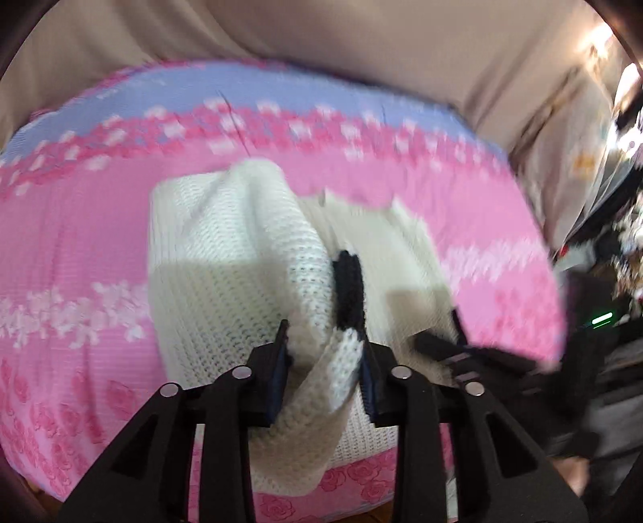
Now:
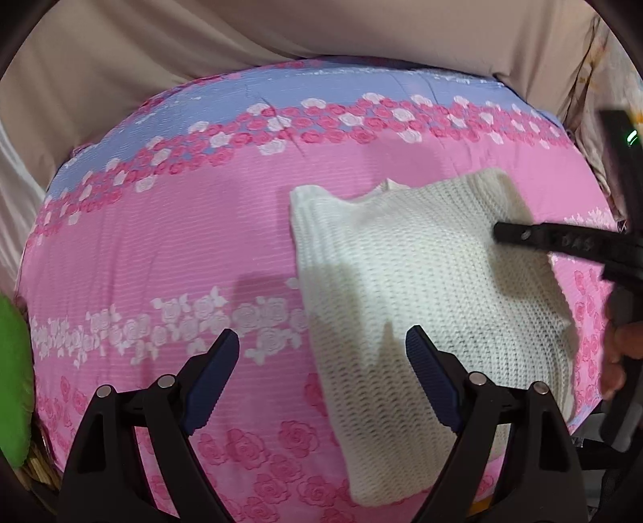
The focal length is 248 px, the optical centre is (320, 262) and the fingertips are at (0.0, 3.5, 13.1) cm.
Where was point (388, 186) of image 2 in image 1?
[324, 200]
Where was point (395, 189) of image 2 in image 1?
[330, 205]
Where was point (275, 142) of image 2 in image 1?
[225, 140]
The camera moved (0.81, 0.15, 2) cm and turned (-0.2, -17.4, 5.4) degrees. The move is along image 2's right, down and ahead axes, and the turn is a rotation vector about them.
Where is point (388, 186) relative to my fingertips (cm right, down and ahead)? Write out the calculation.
In image 1: (324, 200)
Lens distortion: small
Without the rotation = (324, 200) rotated by (0.2, 17.4, -5.4) degrees = (396, 192)
Shift in x = 396 − 388 = 8 px, too small to triangulate
Depth by eye ≈ 24.6 cm
Right of the camera ≈ 7.1 cm
Down from the camera ≈ -8.0 cm
Offset = (right, down, depth) − fingertips = (7.1, -8.0, 24.6) − (0.0, 3.5, 13.1) = (7.1, -11.5, 11.5) cm
Would the fingertips close on that exact spot? no
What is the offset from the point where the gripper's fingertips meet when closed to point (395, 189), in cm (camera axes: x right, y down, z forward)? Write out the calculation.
In image 1: (330, 205)
Lens distortion: small
Without the rotation = (330, 205) rotated by (0.2, 17.4, -5.4) degrees = (403, 196)
Shift in x = 403 − 395 = 8 px, too small to triangulate
Depth by eye ≈ 23.8 cm
Right of the camera ≈ 7.6 cm
Down from the camera ≈ -7.5 cm
Offset = (right, down, depth) − fingertips = (7.6, -7.5, 23.8) − (0.0, 3.5, 13.1) = (7.6, -11.0, 10.7) cm
Would the fingertips close on that exact spot? no
